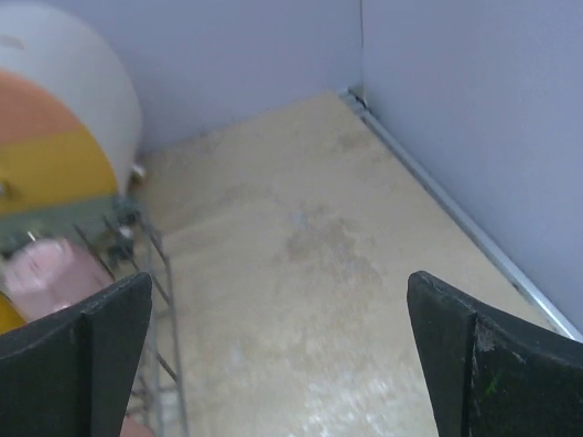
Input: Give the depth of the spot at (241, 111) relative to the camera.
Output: 69.4 cm.
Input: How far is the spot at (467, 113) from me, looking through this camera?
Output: 46.9 cm.
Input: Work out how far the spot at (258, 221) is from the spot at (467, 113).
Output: 26.3 cm.
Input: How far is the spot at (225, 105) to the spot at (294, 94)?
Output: 11.4 cm.
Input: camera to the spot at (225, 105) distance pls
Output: 67.7 cm.
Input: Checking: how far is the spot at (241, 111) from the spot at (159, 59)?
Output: 14.7 cm.
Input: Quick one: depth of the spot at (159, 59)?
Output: 60.3 cm.
